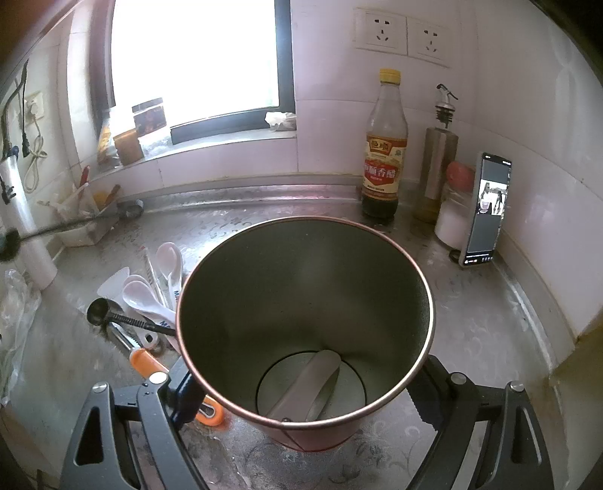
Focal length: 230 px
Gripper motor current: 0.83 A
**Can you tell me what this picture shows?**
A kitchen counter beneath a bright window, with a large open container between black gripper jaws, a pile of utensils to the left, and bottles, a jar and a phone at the back right.

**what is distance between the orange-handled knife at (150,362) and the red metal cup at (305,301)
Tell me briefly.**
Straight line: 0.171m.

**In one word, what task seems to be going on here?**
Organizing

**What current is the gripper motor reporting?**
0.83 A

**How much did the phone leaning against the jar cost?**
Can't tell from the photo.

